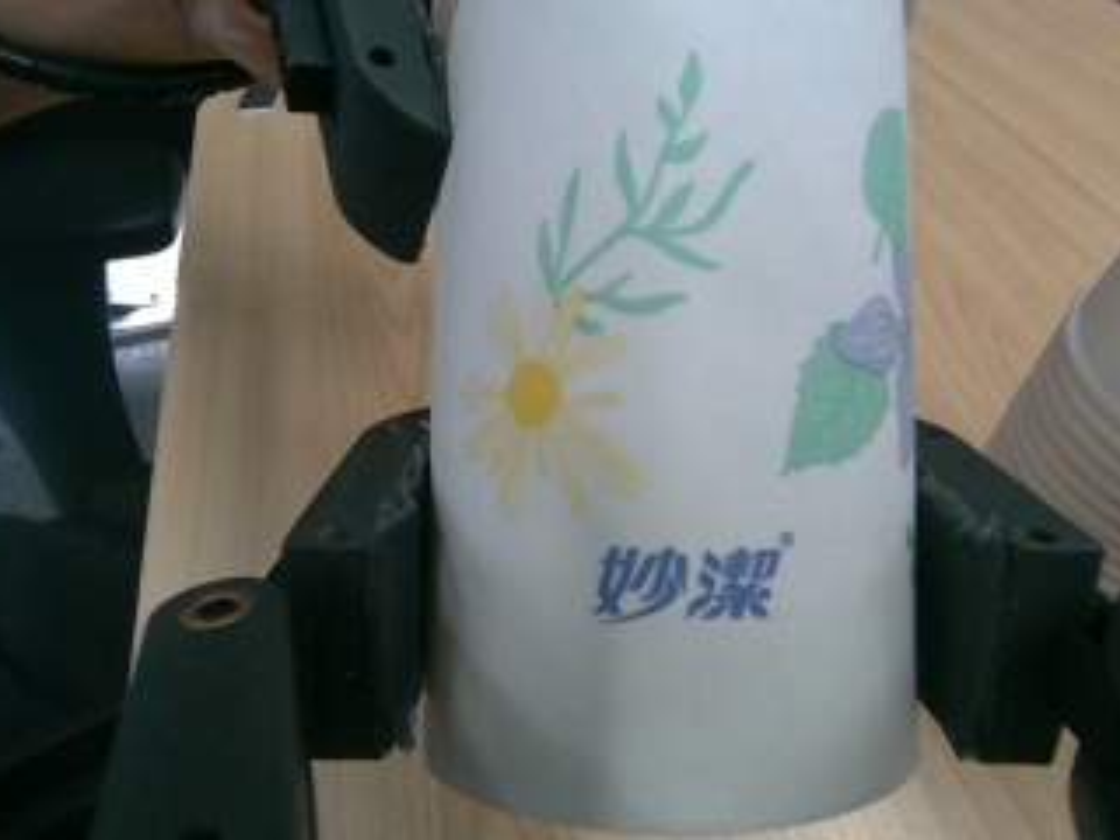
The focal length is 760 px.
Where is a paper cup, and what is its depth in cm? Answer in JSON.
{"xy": [673, 687], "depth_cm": 7.4}
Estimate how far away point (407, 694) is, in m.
0.081
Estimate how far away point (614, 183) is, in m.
0.074
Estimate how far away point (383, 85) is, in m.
0.119
